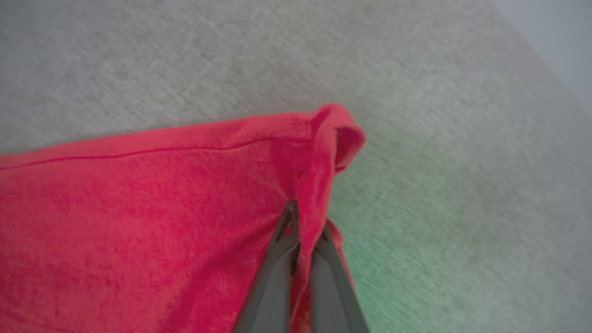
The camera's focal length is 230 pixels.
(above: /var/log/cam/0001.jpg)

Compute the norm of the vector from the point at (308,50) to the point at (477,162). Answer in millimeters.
97 millimeters.
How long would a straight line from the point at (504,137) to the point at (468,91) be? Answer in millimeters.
31 millimeters.
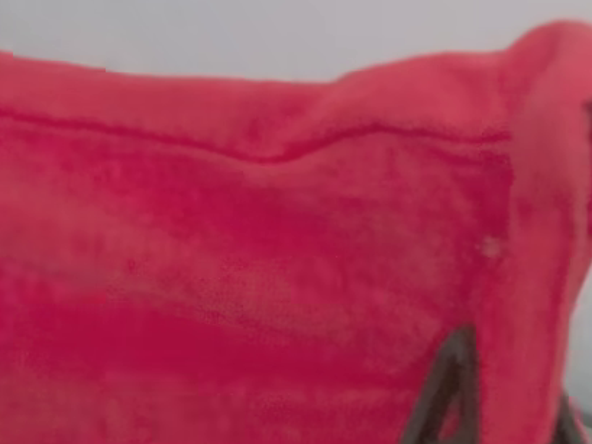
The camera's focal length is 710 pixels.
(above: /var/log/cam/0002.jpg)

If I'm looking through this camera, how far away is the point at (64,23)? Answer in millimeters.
508 millimeters.
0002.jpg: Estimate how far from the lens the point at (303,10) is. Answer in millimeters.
420 millimeters.
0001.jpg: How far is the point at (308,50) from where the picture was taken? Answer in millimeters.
104 millimeters.
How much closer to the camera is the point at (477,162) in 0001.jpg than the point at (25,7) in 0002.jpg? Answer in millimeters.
401 millimeters.
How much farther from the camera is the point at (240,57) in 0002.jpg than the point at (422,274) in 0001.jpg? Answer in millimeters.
362 millimeters.
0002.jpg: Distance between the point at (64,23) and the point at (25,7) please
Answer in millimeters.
26 millimeters.
